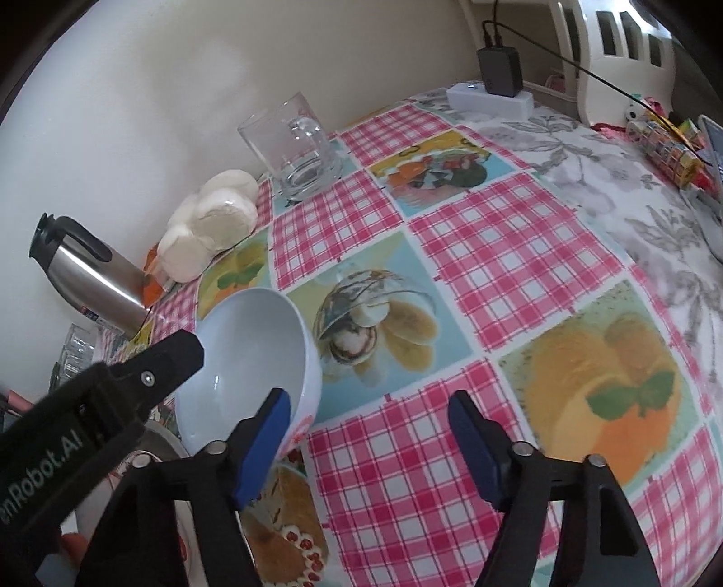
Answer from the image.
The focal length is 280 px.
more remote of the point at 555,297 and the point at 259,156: The point at 259,156
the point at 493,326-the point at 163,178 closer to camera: The point at 493,326
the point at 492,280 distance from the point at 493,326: 3.3 cm
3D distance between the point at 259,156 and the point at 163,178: 28.7 cm
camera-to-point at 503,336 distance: 14.7 cm
